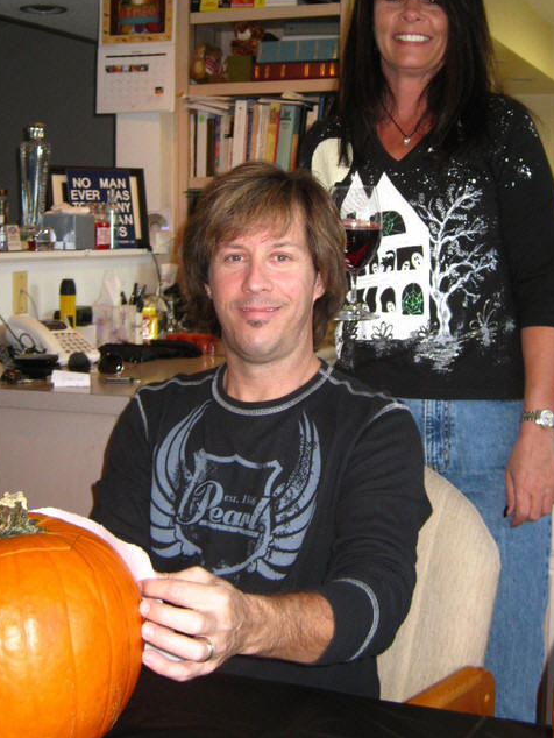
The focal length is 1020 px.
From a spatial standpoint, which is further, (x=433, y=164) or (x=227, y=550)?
(x=433, y=164)

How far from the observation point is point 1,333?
9.40ft

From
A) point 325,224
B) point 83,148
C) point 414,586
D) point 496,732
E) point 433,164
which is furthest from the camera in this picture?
point 83,148

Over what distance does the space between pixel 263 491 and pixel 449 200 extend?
0.64m

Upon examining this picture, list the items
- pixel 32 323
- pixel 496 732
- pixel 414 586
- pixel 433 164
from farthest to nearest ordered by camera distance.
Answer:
pixel 32 323 → pixel 433 164 → pixel 414 586 → pixel 496 732

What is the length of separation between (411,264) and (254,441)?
50 centimetres

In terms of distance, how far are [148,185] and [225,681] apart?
9.97ft

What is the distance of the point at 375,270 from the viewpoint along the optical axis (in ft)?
5.53

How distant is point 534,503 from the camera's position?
1.68 metres

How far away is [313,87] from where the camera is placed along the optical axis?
370 cm

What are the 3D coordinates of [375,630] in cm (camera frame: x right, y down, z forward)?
(10, 27, 105)

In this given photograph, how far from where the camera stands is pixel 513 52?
602 centimetres

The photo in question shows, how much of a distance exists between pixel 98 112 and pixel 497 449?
2766mm

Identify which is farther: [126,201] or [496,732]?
[126,201]

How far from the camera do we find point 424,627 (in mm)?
1296

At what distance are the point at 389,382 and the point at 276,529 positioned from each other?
0.51 m

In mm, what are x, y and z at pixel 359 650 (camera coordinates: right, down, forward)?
(83, 285, 1039)

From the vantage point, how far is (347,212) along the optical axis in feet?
5.43

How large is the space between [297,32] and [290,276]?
2.70m

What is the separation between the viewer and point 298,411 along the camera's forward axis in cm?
135

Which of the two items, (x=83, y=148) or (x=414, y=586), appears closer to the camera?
(x=414, y=586)

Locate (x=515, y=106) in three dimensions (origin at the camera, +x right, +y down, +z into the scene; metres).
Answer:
(0.40, -0.44, 1.69)

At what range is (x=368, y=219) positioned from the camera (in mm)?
1644
